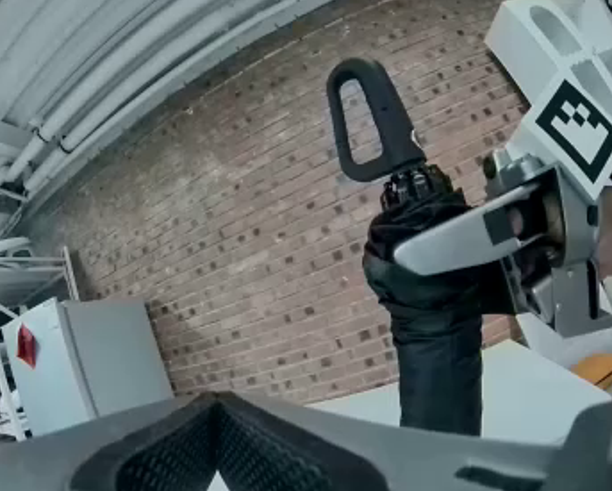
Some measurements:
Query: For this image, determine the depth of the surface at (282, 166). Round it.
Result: 125 cm
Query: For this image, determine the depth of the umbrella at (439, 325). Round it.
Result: 19 cm
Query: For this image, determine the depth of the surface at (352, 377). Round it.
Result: 115 cm
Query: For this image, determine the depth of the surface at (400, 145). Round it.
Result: 22 cm
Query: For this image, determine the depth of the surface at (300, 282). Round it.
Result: 120 cm
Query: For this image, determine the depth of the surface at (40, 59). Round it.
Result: 86 cm
